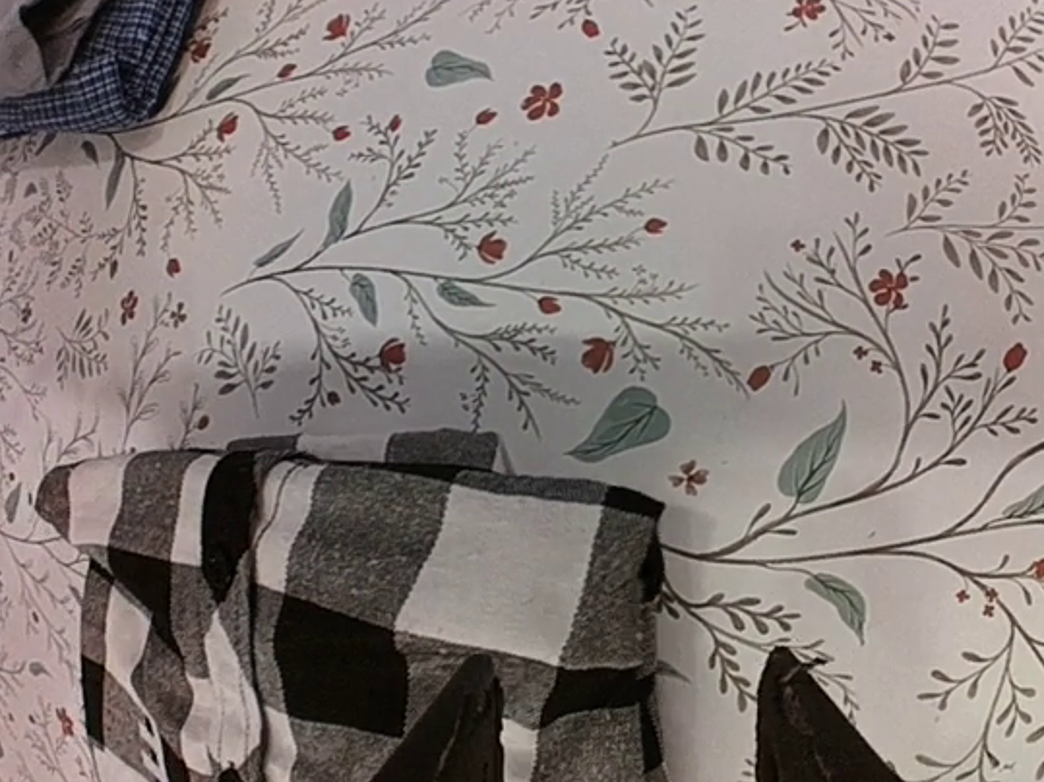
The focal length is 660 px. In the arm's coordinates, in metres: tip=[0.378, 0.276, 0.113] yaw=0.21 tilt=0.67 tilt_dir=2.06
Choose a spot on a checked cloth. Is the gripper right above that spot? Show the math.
Checked cloth: at (291, 593)
Going straight down, the gripper lands at: (703, 577)
Offset right in the image ~ -0.097 m
Offset up in the image ~ 0.001 m
Image right, in the arm's axes = (cos(yaw), sin(yaw)) = (cos(0.21), sin(0.21)) = (0.978, 0.208)
Image up, in the arm's axes = (-sin(yaw), cos(yaw)) = (-0.208, 0.978)
Move = offset right * image right + offset up * image up = -0.097 * (0.978, 0.208) + 0.001 * (-0.208, 0.978) = (-0.095, -0.019) m
Target = tip + move = (0.378, 0.276) + (-0.095, -0.019) = (0.283, 0.257) m
Distance to move = sqrt((-0.095)**2 + (-0.019)**2) = 0.097 m
Lined up (within 0.02 m)? 0.097 >= 0.02, so no
